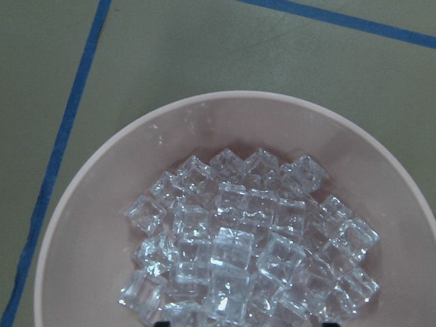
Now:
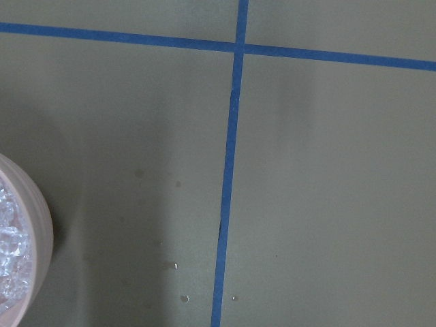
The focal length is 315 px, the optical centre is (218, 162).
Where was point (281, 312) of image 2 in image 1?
out of view
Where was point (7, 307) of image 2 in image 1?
out of view
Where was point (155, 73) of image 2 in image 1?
out of view
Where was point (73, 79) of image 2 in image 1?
[376, 84]
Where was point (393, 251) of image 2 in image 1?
out of view
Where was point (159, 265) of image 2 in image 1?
out of view
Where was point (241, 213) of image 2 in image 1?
out of view
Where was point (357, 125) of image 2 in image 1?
out of view
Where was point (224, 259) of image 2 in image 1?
out of view
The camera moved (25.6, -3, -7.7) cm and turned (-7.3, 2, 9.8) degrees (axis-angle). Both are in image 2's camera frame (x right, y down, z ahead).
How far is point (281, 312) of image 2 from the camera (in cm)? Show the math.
Match in image 1: out of view, so can't triangulate
Depth by eye ≈ 34.8 cm
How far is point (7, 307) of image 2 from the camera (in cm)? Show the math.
Match in image 1: out of view, so can't triangulate
Depth by eye ≈ 29.0 cm
